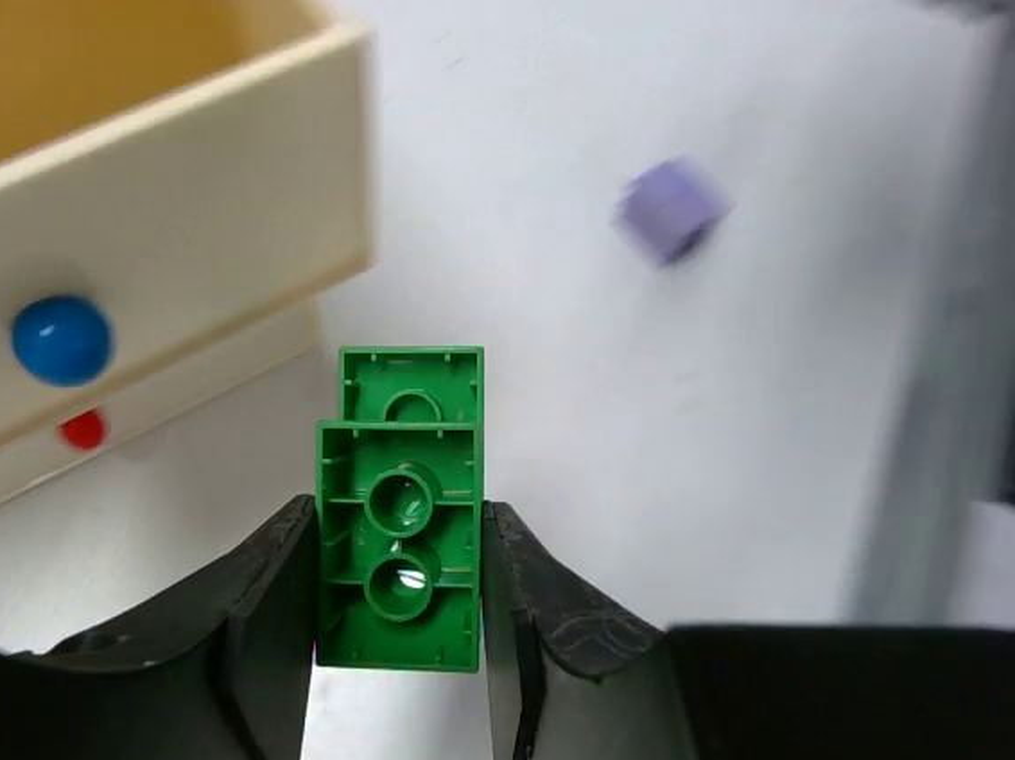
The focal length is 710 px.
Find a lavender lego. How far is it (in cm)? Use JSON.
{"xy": [669, 207], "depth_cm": 35.8}
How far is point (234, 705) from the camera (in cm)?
8.0
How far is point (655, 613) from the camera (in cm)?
32.6
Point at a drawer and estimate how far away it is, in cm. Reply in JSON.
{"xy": [147, 160], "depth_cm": 11.9}
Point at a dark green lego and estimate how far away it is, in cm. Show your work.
Position in the image: (402, 452)
Edges: (399, 348), (399, 667)
Span in pixels = 667 - 348 = 319 px
Actual span ~ 6.6 cm
Depth = focal length * actual span / span in pixels = 710 * 6.6 / 319 = 14.7 cm
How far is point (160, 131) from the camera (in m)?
0.115
